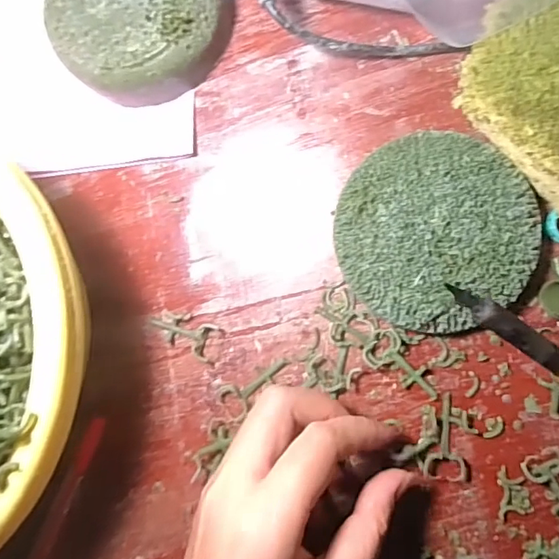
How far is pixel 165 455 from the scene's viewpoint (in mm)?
301

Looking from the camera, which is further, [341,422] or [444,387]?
[444,387]

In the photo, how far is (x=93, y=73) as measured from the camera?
0.913 feet

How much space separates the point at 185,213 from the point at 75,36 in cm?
11.6

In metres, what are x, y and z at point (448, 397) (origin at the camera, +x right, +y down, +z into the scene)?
(0.091, 0.062, 0.263)

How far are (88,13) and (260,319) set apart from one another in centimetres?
19.8

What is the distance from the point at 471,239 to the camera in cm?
23.8

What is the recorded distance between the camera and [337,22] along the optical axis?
0.902ft

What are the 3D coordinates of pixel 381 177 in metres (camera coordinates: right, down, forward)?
(0.054, -0.055, 0.250)

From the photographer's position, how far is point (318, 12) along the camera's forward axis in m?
0.278

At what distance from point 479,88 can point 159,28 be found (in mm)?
176

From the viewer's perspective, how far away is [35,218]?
22.9 cm

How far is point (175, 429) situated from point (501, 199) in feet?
0.724

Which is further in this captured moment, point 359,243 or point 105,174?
point 105,174

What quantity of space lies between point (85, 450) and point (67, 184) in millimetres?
158

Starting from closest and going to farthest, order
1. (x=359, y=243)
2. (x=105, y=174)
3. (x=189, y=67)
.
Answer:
(x=359, y=243), (x=189, y=67), (x=105, y=174)

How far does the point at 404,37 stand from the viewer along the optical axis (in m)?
0.266

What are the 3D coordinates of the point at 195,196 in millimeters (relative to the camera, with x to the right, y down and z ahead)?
(-49, -51, 297)

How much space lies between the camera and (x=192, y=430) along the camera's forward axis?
0.300 meters

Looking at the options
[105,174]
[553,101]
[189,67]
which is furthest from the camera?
[105,174]

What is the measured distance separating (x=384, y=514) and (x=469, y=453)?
0.064m

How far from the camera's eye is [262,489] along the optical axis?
0.694ft

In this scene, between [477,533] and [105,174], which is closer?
[477,533]
